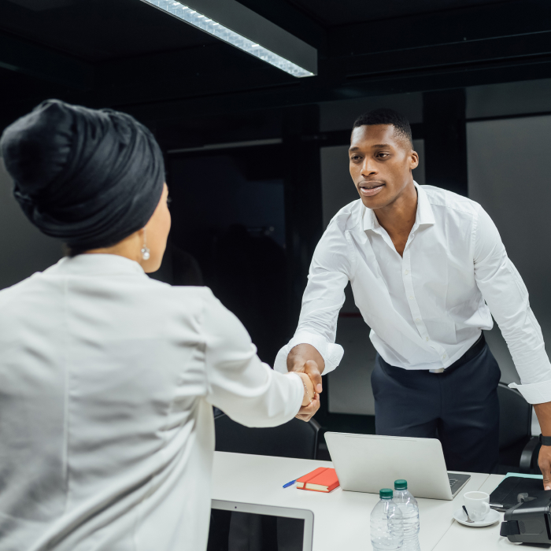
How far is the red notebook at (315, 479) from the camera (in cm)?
197.9
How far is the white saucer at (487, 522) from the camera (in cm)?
162.4
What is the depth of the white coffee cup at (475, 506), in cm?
162.1
